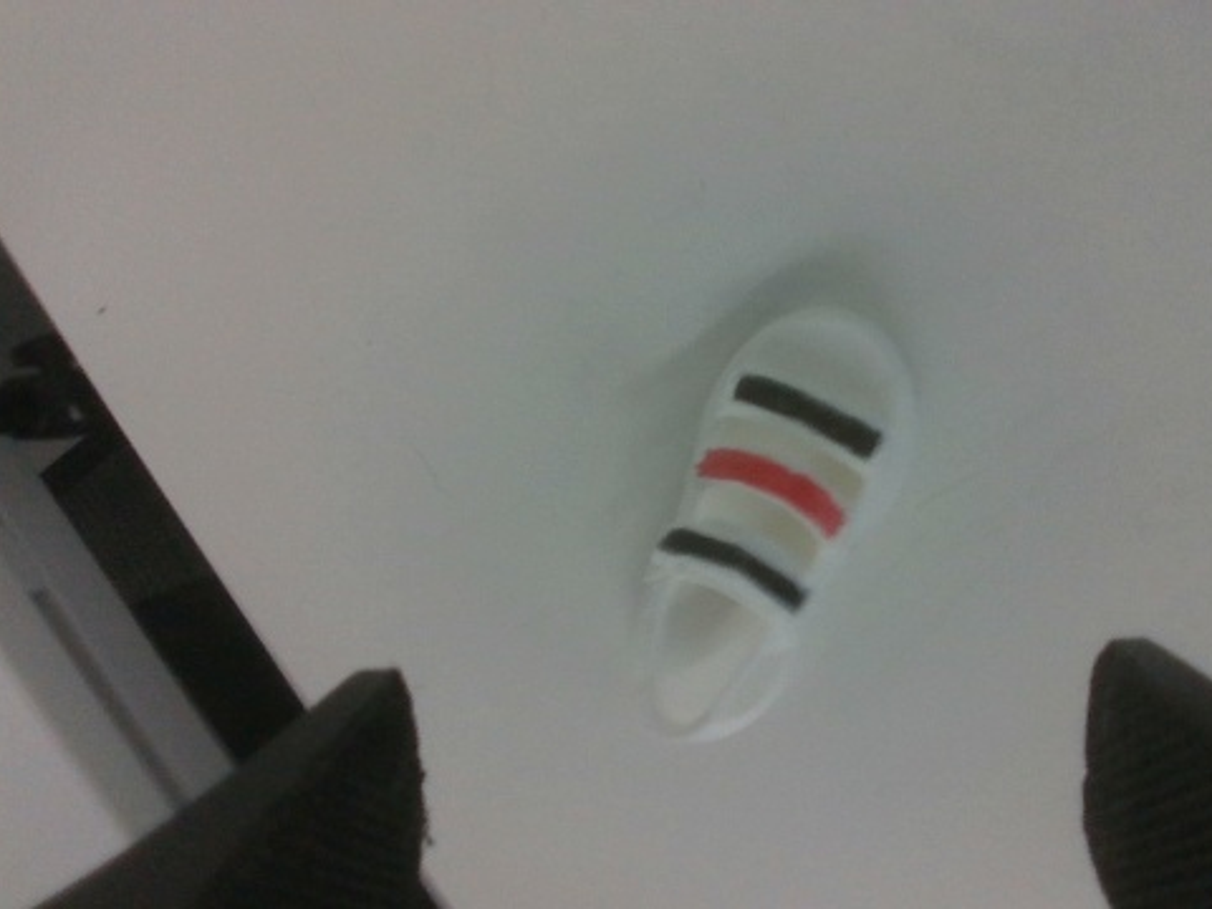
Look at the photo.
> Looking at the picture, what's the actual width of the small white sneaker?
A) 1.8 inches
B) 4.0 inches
A
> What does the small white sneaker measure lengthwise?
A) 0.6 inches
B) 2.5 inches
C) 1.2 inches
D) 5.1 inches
D
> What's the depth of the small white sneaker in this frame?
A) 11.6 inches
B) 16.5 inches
A
